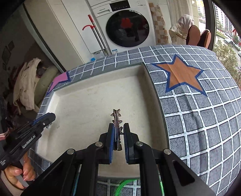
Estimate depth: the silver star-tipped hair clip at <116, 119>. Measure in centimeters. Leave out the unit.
13.3

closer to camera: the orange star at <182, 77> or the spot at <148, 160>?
spot at <148, 160>

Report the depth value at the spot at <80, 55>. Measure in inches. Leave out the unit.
32.6

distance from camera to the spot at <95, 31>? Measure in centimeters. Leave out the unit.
66.8

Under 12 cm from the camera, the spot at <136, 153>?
yes

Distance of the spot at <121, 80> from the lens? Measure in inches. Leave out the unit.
8.7

